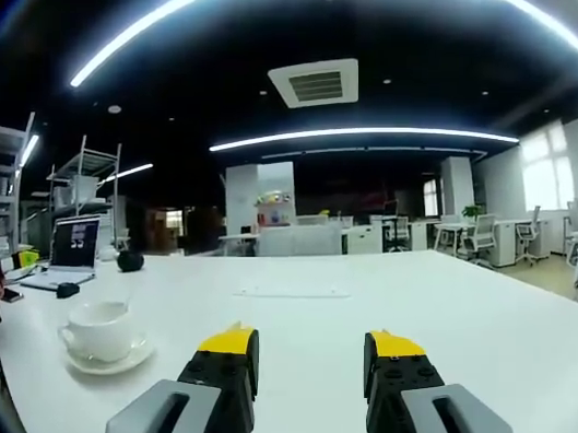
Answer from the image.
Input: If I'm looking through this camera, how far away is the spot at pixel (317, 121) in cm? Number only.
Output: 354
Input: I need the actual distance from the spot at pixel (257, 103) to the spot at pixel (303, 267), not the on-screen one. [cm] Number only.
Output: 276
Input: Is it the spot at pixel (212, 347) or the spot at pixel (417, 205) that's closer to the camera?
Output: spot at pixel (212, 347)
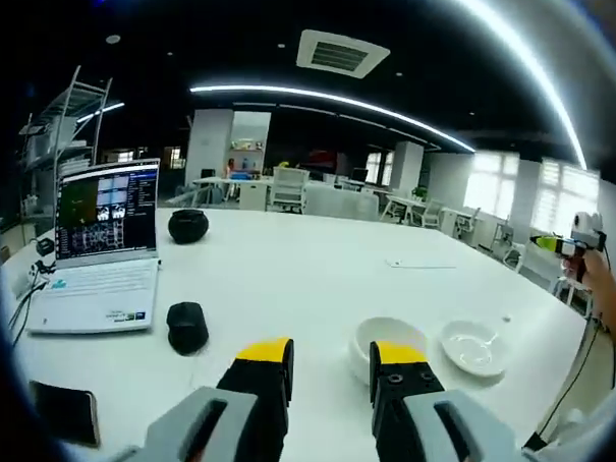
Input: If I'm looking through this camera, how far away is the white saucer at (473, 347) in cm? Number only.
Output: 25
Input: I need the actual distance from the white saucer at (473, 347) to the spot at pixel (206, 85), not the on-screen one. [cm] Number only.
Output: 455
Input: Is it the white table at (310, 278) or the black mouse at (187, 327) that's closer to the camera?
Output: black mouse
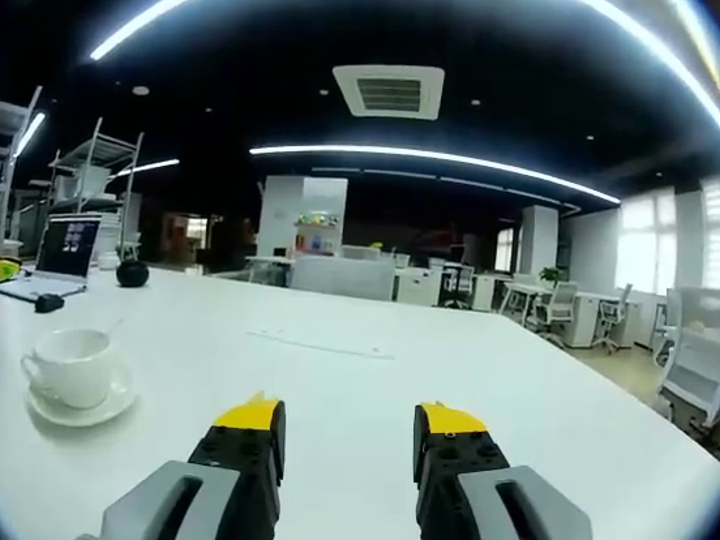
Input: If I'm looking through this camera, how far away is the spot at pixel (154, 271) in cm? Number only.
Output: 111
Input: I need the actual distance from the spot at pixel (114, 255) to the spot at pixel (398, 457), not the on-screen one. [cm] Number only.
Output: 159
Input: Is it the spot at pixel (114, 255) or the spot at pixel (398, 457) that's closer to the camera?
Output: spot at pixel (398, 457)
